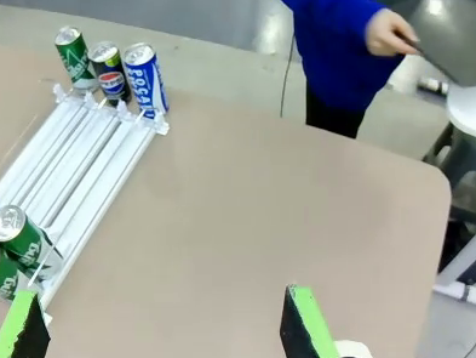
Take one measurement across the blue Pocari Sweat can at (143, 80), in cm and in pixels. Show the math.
Real span ≈ 5.1 cm
Edge pixels: (130, 84), (160, 77)
Apparent span = √((160 − 130)² + (84 − 77)²) = 31 px
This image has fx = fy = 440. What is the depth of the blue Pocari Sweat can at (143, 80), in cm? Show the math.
Depth = focal length × real span ÷ apparent span = 440 × 5.1 ÷ 31 = 72.4 cm
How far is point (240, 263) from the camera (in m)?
0.592
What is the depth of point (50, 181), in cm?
72.1
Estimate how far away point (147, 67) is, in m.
0.678
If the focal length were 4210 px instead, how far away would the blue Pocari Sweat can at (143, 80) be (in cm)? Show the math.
Depth = focal length × real span ÷ apparent span = 4210 × 5.1 ÷ 31 = 692.6 cm
